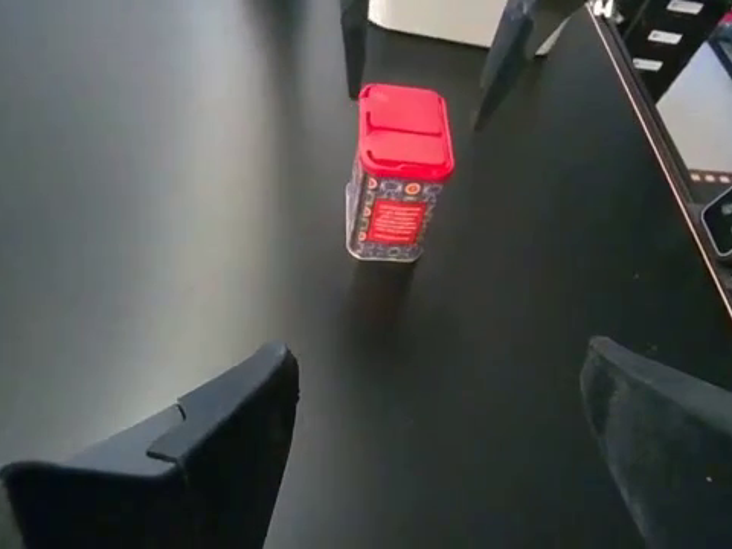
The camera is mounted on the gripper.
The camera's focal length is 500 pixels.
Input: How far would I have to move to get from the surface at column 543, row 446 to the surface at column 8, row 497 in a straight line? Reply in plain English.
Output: Just about 26.0cm.
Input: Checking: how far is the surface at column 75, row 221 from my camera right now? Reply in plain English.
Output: Somewhere near 29.5cm.
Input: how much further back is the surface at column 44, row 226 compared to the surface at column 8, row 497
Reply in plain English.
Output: 25.4cm farther.
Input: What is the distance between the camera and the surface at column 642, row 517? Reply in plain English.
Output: The surface at column 642, row 517 sits about 8.2cm away.
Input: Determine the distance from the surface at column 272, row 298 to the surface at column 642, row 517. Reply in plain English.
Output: Estimated: 22.7cm.
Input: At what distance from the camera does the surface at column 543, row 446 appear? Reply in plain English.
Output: About 25.5cm.
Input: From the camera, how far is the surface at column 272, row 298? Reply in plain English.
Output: It's about 28.3cm away.
